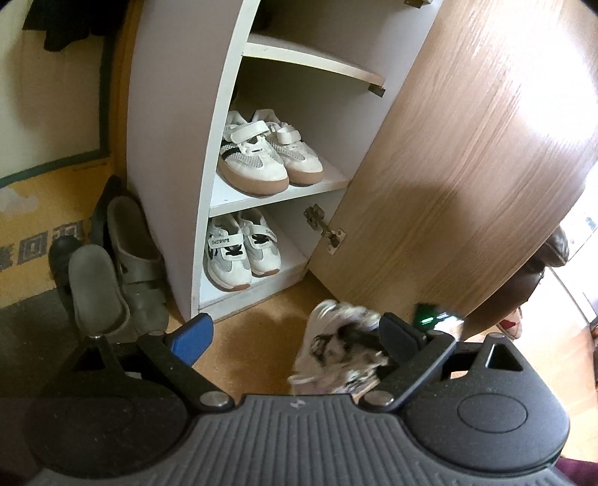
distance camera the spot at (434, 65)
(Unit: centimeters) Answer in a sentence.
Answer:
It's roughly 30.0 centimeters from the lens.
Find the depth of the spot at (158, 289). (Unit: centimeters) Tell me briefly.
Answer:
Approximately 47.9 centimeters.
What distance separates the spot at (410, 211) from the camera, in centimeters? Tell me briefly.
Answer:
Estimated at 41.8 centimeters.
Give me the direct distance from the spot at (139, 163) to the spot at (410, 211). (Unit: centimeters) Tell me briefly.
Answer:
Estimated: 53.1 centimeters.
